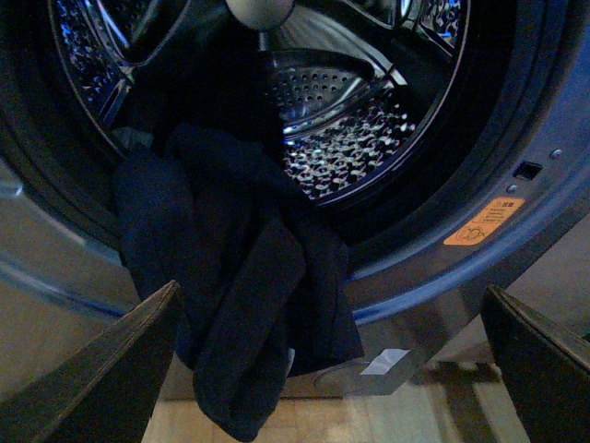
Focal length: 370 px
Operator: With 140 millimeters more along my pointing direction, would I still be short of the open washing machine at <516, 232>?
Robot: yes
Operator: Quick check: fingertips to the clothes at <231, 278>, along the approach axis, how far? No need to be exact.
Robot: approx. 15 centimeters
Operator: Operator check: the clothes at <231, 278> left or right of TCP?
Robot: left
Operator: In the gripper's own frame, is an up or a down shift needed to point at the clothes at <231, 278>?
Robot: down
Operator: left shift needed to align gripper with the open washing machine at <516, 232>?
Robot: no
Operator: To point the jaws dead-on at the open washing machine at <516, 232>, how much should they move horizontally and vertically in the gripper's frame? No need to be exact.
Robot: right 19 centimeters, down 10 centimeters
